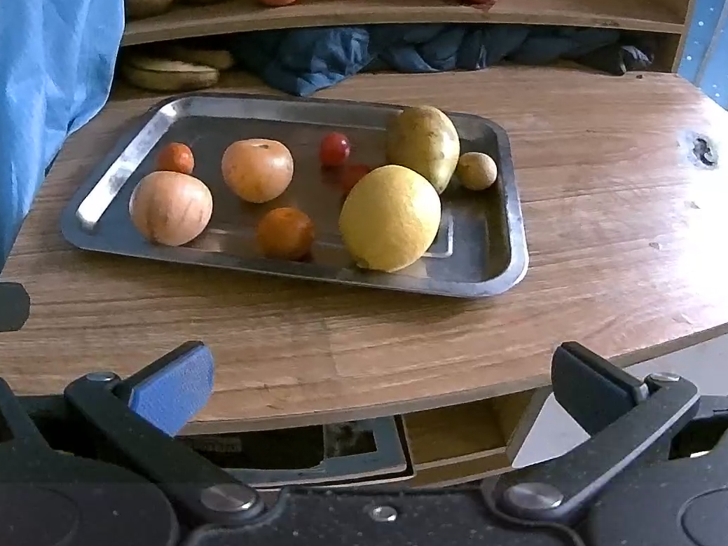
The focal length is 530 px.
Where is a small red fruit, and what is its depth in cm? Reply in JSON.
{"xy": [335, 150], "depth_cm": 38.5}
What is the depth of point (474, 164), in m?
0.364
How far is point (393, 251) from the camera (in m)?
0.285
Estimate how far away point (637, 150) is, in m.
0.435
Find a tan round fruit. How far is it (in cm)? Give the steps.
Location: (389, 216)
Opposite edges: (352, 256), (427, 180)
Size in the image = √((427 − 352)² + (256 − 180)²) = 107 px
True size ≈ 5.9 cm
Depth = focal length × true size ÷ size in the image = 530 × 5.9 ÷ 107 = 29.2 cm
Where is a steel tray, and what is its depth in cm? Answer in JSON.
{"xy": [479, 251], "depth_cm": 32.9}
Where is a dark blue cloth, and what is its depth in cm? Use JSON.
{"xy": [300, 61], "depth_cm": 48.9}
